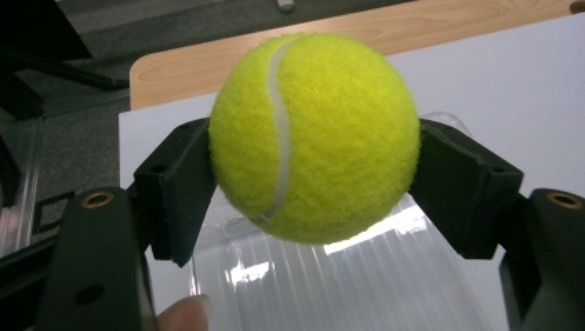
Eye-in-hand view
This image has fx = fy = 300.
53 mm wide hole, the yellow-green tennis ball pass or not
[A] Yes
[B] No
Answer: [B]
